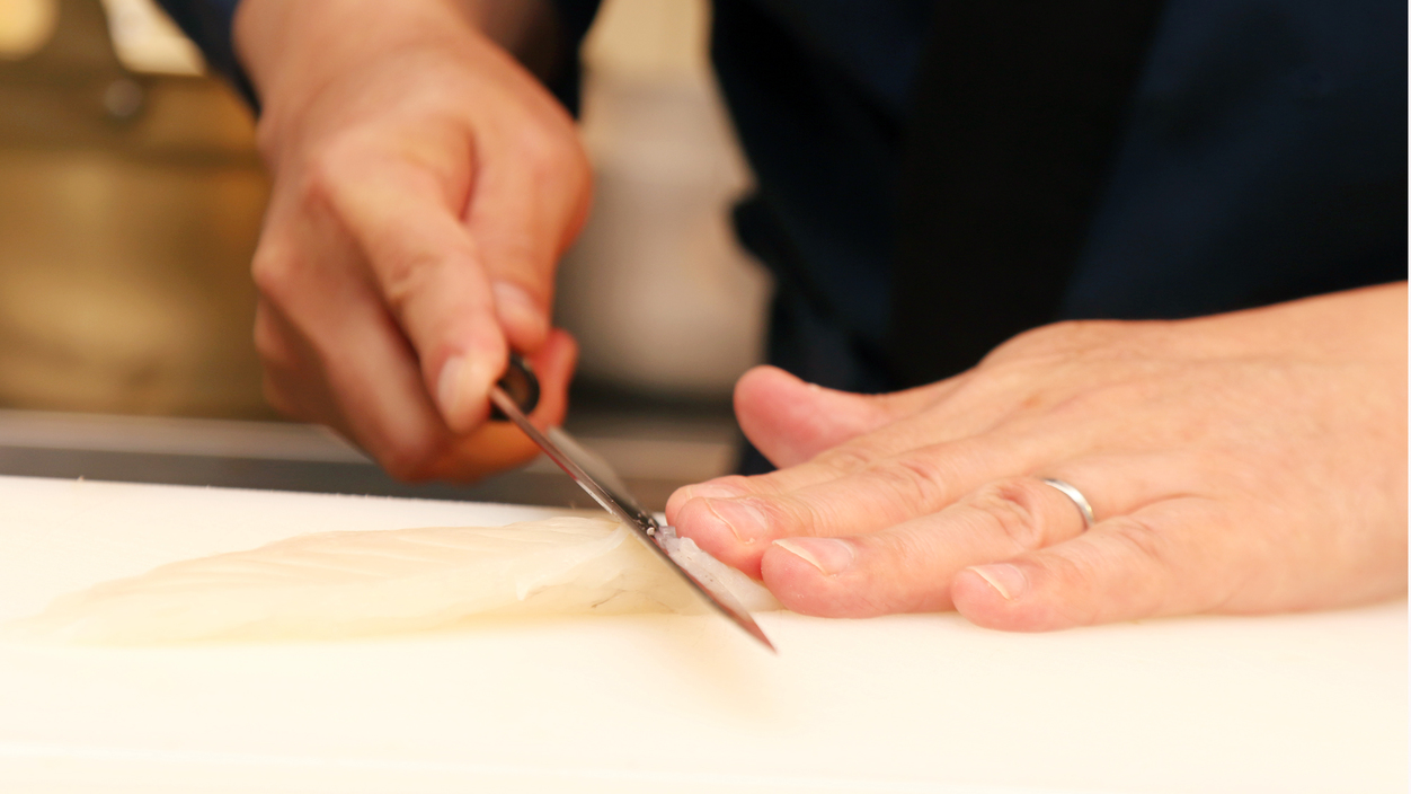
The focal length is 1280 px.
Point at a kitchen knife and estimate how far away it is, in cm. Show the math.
Location: (609, 490)
Edge pixels: (502, 381), (772, 650)
Size in pixels = sqrt((772 - 502)^2 + (650 - 381)^2) = 381 px
Physical size ≈ 9.5 cm
Depth = focal length * physical size / size in pixels = 1280 * 9.5 / 381 = 31.9 cm
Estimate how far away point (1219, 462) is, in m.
0.324
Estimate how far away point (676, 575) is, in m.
0.274
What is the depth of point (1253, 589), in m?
0.300
